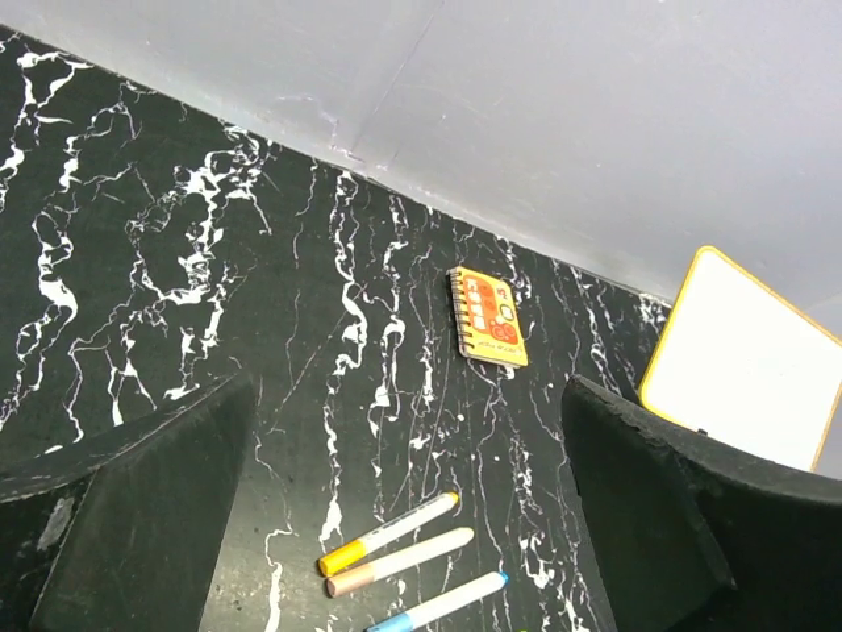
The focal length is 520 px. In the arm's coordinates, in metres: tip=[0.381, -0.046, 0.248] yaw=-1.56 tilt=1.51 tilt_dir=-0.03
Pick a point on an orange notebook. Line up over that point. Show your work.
Orange notebook: at (490, 317)
Where the gripper would land: (207, 543)
Gap right in the image: about 0.226 m
Gap up in the image: about 0.246 m
Image right, in the arm's axes = (cos(yaw), sin(yaw)) = (cos(-1.56), sin(-1.56)) = (0.011, -1.000)
Image up, in the arm's axes = (-sin(yaw), cos(yaw)) = (1.000, 0.011)
Move = gap right * image right + gap up * image up = 0.226 * (0.011, -1.000) + 0.246 * (1.000, 0.011) = (0.248, -0.223) m
Goal = tip + move = (0.381, -0.046) + (0.248, -0.223) = (0.629, -0.269) m
Distance to move = sqrt(0.248^2 + (-0.223)^2) = 0.334 m
Lined up before the move (within 0.02 m)? 0.334 >= 0.02, so no
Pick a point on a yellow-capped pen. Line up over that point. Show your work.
Yellow-capped pen: at (388, 533)
Where the gripper would land: (207, 543)
Gap right in the image: about 0.121 m
Gap up in the image: about 0.020 m
Image right, in the arm's axes = (cos(yaw), sin(yaw)) = (cos(-1.56), sin(-1.56)) = (0.011, -1.000)
Image up, in the arm's axes = (-sin(yaw), cos(yaw)) = (1.000, 0.011)
Move = gap right * image right + gap up * image up = 0.121 * (0.011, -1.000) + 0.020 * (1.000, 0.011) = (0.021, -0.121) m
Goal = tip + move = (0.381, -0.046) + (0.021, -0.121) = (0.402, -0.167) m
Distance to move = sqrt(0.021^2 + (-0.121)^2) = 0.123 m
Lined up before the move (within 0.02 m)? 0.123 >= 0.02, so no
